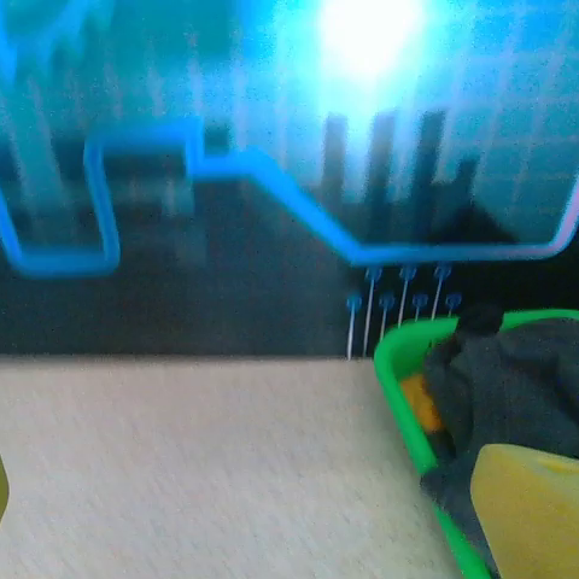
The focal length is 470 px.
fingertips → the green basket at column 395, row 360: 40.3 centimeters
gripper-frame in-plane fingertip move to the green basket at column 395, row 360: right: 15.8 centimeters, down: 19.0 centimeters
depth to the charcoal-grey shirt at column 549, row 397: 32.8 centimeters
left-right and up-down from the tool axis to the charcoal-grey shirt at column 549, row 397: right: 22.1 centimeters, down: 13.8 centimeters
